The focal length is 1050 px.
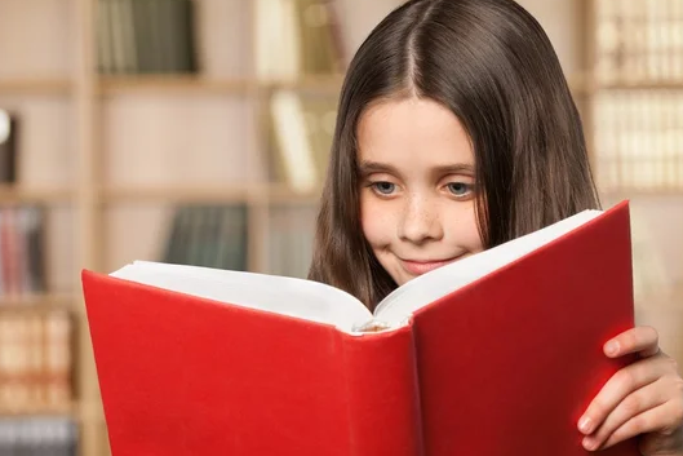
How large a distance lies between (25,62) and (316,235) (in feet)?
9.73

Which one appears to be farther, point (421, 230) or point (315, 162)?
point (315, 162)

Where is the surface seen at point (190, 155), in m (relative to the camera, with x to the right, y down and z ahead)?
(-0.58, -0.28, 4.02)

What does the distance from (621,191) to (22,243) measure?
2137 millimetres

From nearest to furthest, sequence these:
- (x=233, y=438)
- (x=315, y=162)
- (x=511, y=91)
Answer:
(x=233, y=438) < (x=511, y=91) < (x=315, y=162)

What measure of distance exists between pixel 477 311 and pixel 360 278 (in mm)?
451

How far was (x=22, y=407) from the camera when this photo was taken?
12.1ft

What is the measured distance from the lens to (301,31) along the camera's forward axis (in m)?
3.71

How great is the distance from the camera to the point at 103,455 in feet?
12.5

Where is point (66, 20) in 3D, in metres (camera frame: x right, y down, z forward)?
(-1.05, -0.79, 3.99)

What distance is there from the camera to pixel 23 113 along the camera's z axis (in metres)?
3.95

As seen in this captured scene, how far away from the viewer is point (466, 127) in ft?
3.53

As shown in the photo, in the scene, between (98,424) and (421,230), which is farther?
(98,424)

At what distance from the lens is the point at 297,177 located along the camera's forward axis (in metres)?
3.72

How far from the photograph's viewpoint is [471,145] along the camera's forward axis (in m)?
1.07

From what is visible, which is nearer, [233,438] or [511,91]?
[233,438]

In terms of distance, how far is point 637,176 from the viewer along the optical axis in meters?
3.75

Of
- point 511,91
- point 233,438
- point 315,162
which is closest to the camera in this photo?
point 233,438

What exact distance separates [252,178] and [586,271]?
123 inches

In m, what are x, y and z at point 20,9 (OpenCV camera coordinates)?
(-1.22, -0.83, 3.98)

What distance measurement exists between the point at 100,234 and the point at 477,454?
3210 millimetres

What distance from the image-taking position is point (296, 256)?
3754 mm

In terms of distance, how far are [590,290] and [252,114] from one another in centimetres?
315
